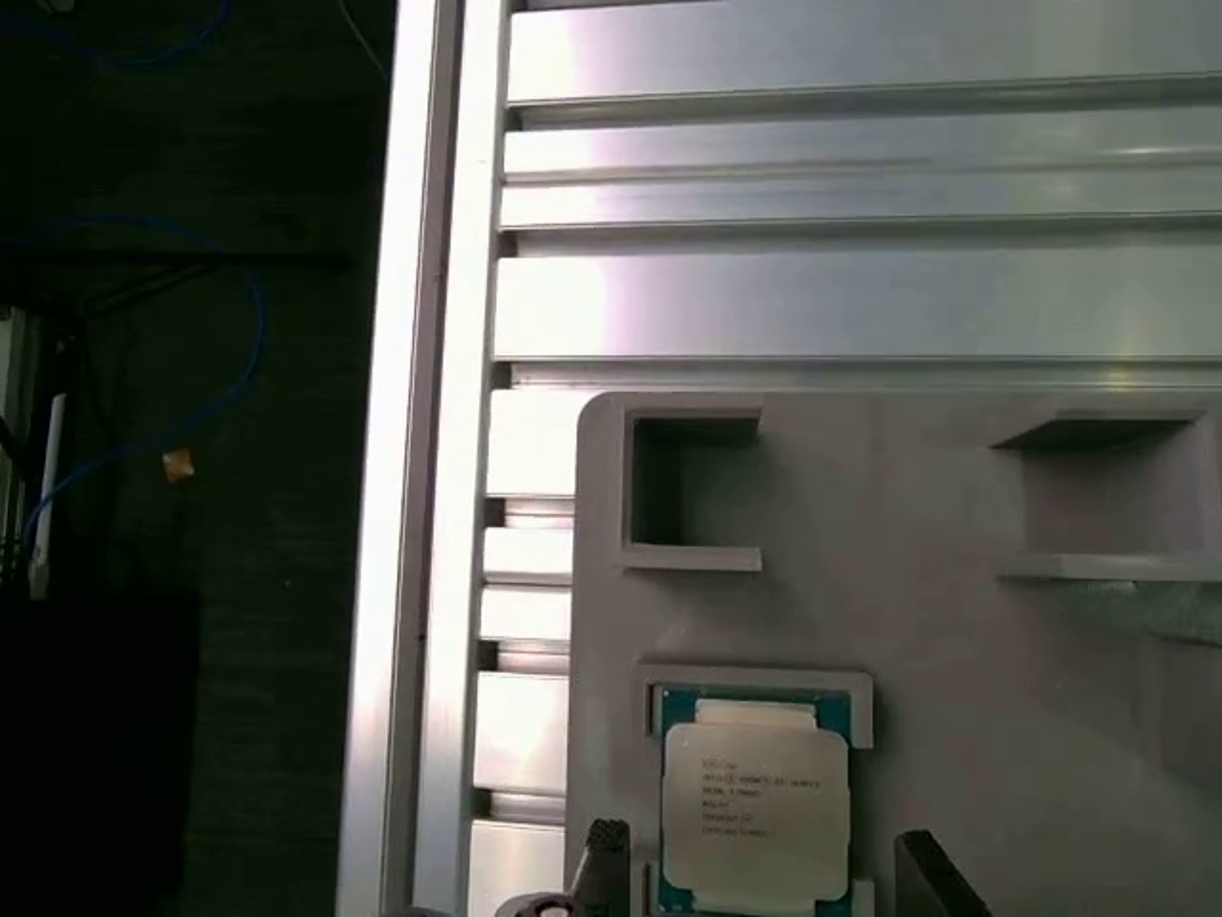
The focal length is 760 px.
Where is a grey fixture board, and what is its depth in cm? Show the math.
Pixel: (999, 554)
Edges: (892, 393), (894, 834)
Size in the image = √((894 − 892)² + (834 − 393)²) = 441 px
Actual size ≈ 11.1 cm
Depth = focal length × actual size ÷ size in the image = 760 × 11.1 ÷ 441 = 19.1 cm
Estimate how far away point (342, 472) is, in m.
1.042
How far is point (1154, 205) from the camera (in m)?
0.201
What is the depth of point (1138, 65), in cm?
20.5
